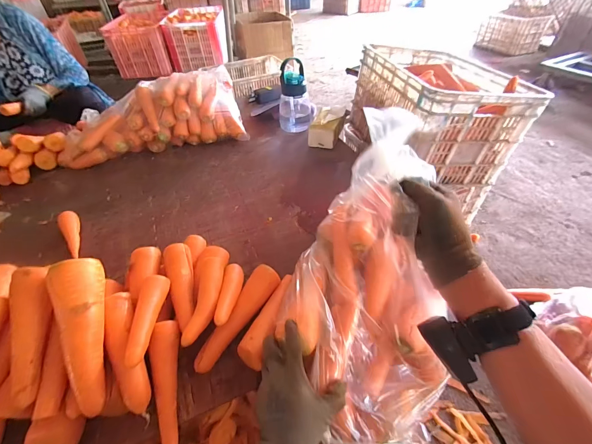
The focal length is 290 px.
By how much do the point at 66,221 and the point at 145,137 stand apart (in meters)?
0.341

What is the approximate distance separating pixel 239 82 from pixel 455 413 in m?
1.699

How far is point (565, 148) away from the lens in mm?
1418

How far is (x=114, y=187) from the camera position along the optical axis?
2.769 feet

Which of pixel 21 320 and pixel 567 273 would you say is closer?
pixel 21 320

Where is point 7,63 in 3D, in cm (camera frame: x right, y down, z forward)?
(-115.7, -63.7, 114.5)

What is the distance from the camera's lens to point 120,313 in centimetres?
44.3

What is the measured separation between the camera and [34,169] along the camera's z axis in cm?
89.8

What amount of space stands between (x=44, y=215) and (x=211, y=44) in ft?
4.799

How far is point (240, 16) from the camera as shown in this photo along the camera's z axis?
217.6 cm

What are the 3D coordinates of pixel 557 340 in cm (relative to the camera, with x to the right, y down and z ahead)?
(62.0, 28.0, 67.7)

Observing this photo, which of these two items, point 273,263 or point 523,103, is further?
point 523,103

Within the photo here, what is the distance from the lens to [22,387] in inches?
14.73

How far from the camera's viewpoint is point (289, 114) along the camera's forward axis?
3.392ft

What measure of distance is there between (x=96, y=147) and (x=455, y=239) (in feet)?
3.388

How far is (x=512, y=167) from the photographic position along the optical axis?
1362 mm

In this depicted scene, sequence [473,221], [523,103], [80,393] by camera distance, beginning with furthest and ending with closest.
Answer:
1. [473,221]
2. [523,103]
3. [80,393]

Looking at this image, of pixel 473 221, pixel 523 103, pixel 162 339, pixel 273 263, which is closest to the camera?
pixel 162 339

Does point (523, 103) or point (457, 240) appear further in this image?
point (523, 103)

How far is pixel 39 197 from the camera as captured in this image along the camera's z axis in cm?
82.0

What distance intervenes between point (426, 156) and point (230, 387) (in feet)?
2.275

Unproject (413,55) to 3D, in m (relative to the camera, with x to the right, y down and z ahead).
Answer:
(0.428, -0.607, 1.039)

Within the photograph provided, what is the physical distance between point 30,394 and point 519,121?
109.8 cm
